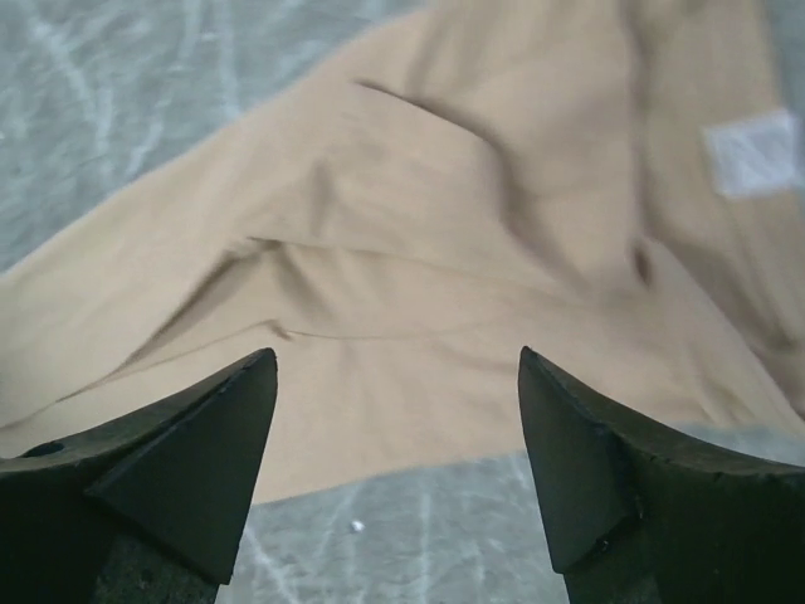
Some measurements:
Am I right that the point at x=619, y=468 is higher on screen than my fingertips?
no
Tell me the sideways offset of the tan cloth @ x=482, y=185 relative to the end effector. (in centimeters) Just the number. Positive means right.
3.9
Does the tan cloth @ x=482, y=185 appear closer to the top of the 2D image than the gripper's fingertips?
yes
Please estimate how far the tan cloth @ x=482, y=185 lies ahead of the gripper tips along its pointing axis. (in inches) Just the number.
4.8
